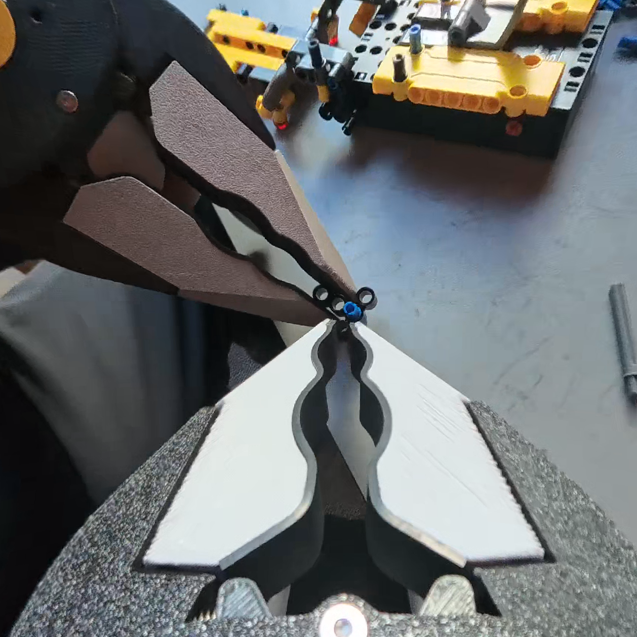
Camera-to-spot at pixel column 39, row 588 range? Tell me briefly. Roughly 5.9 centimeters.
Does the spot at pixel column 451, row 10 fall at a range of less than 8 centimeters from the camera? No
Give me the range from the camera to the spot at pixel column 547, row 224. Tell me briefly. Approximately 16.9 centimeters.
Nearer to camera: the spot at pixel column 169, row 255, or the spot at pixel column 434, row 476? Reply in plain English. The spot at pixel column 434, row 476, by the look of it.
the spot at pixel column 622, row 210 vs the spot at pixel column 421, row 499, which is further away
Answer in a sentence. The spot at pixel column 622, row 210 sits farther back.
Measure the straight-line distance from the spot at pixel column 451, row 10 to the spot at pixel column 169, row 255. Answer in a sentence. I get 16.3 centimeters.
